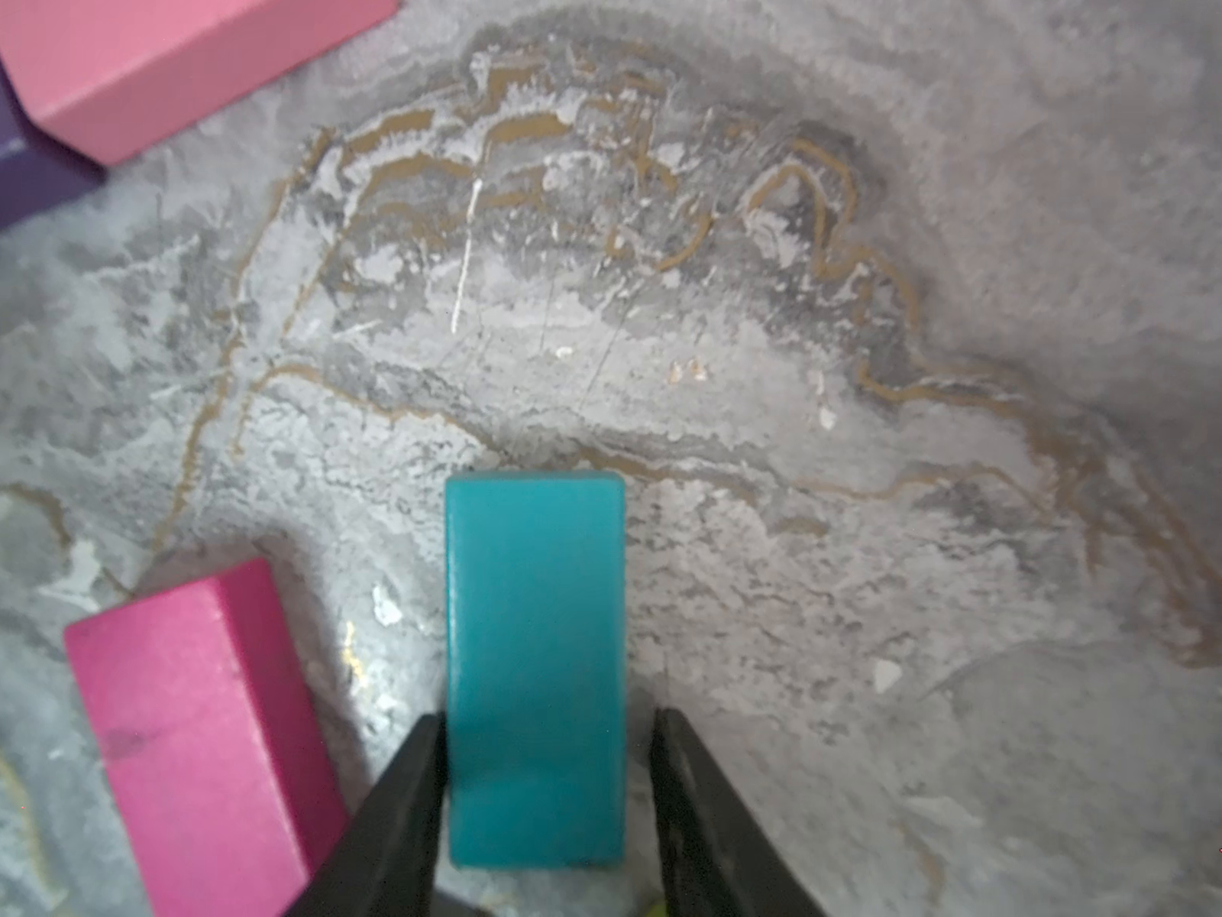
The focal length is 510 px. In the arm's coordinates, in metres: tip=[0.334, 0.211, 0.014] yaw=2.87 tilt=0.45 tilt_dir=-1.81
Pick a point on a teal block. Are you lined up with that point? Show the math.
Teal block: at (535, 529)
Where the gripper would land: (559, 744)
Gap right in the image ≈ -0.004 m
Gap up in the image ≈ 0.039 m
Image right, in the arm's axes = (cos(yaw), sin(yaw)) = (cos(2.87), sin(2.87)) = (-0.963, 0.268)
Image up, in the arm's axes = (-sin(yaw), cos(yaw)) = (-0.268, -0.963)
Move = gap right × image right + gap up × image up = -0.004 × (-0.963, 0.268) + 0.039 × (-0.268, -0.963) = (-0.007, -0.039) m
Target = tip + move = (0.334, 0.211) + (-0.007, -0.039) = (0.327, 0.172) m
Distance to move = √((-0.007)² + (-0.039)²) = 0.040 m
Lined up (within 0.02 m)? 0.040 ≥ 0.02, so no
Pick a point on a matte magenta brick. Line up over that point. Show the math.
Matte magenta brick: at (183, 663)
Where the gripper would land: (559, 744)
Gap right in the image ≈ -0.061 m
Gap up in the image ≈ 0.018 m
Image right, in the arm's axes = (cos(yaw), sin(yaw)) = (cos(2.87), sin(2.87)) = (-0.963, 0.268)
Image up, in the arm's axes = (-sin(yaw), cos(yaw)) = (-0.268, -0.963)
Move = gap right × image right + gap up × image up = -0.061 × (-0.963, 0.268) + 0.018 × (-0.268, -0.963) = (0.054, -0.034) m
Target = tip + move = (0.334, 0.211) + (0.054, -0.034) = (0.388, 0.177) m
Distance to move = √(0.054² + (-0.034)²) = 0.064 m
Lined up already (within 0.02 m)? 0.064 ≥ 0.02, so no
